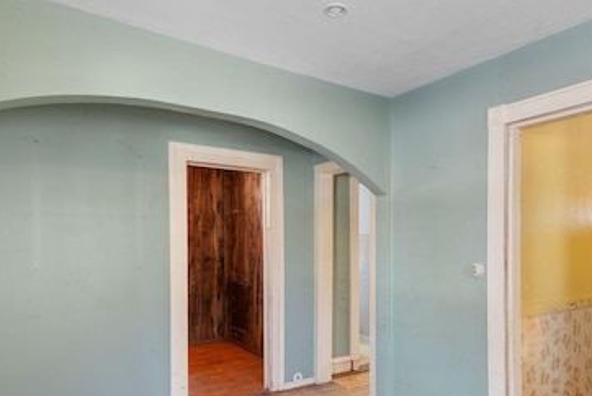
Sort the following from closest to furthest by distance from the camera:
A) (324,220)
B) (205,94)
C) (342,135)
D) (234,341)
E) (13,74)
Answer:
(13,74) → (205,94) → (342,135) → (324,220) → (234,341)

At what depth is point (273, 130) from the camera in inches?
109

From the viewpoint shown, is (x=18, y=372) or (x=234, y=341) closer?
(x=18, y=372)

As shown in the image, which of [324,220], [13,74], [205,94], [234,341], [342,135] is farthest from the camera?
[234,341]

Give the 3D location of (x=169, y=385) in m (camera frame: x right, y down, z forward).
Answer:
(-0.99, 1.49, 3.26)

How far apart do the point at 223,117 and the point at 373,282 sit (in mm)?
1693

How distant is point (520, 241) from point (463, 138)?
75 cm

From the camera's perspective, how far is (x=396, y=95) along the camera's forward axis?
322 cm

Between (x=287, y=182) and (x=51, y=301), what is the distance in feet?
6.84

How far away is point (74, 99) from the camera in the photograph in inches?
86.4

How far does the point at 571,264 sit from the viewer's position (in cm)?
289

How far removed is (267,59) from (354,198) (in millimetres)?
2105

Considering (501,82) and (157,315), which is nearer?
(501,82)

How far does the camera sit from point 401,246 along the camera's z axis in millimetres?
3087

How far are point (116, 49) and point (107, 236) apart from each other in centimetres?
147

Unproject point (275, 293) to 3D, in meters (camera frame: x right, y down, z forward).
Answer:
(-0.18, 0.90, 3.86)

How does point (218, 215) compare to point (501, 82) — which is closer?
point (501, 82)

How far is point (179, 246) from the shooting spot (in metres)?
3.41

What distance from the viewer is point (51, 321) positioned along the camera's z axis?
2.97 metres

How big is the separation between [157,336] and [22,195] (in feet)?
4.44

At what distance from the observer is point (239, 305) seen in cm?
567

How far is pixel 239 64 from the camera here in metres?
2.62

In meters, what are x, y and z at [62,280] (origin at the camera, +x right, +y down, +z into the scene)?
(-1.62, 0.60, 3.04)
